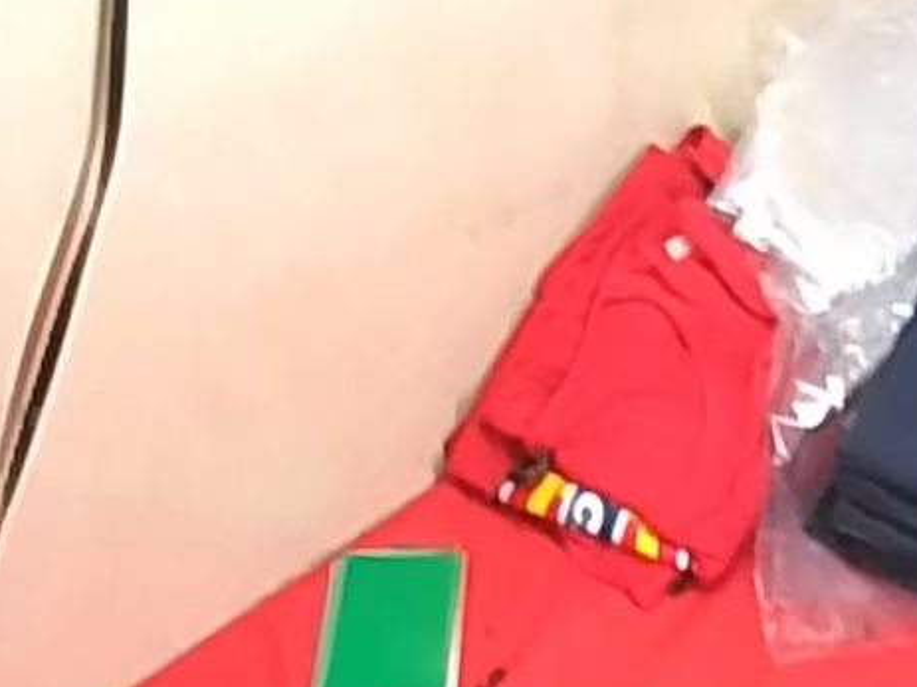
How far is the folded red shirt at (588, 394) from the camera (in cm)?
101.2
